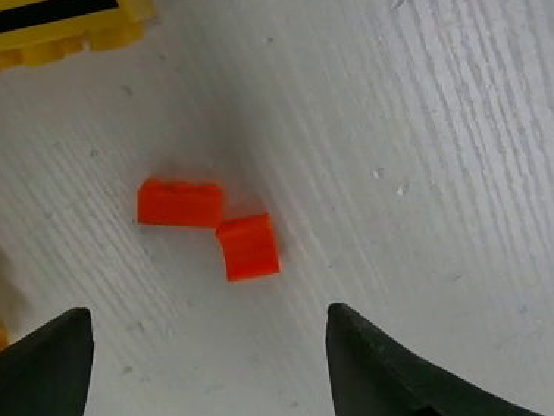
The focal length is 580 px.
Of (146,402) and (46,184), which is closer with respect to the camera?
(46,184)

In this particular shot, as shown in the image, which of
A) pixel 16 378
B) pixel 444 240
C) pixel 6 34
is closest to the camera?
pixel 16 378

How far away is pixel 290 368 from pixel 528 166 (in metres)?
0.094

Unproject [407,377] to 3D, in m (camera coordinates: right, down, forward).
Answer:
(0.021, 0.028, 0.095)

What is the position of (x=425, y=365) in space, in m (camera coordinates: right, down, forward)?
(0.026, 0.027, 0.101)

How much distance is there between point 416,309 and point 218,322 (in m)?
0.062

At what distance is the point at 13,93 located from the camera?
6.13 inches

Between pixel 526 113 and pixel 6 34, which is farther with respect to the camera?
pixel 526 113

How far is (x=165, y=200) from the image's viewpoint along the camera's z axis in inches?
6.35

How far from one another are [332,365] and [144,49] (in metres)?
0.094

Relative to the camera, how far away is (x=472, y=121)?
0.534ft

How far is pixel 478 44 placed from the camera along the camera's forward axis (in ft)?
0.511

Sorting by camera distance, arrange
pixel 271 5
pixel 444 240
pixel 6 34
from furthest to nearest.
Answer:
pixel 444 240 > pixel 271 5 > pixel 6 34

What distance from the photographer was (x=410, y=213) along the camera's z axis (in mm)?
172

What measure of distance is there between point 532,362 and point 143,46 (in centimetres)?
15.5

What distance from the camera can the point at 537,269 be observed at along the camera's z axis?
0.590 ft

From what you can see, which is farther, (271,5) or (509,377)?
(509,377)

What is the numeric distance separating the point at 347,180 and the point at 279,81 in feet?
0.111

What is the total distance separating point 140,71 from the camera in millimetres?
155

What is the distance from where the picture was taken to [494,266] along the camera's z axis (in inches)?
7.05

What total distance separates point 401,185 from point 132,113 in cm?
7.8

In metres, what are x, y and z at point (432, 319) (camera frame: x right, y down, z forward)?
(0.049, 0.035, 0.185)

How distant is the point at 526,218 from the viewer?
0.569 feet
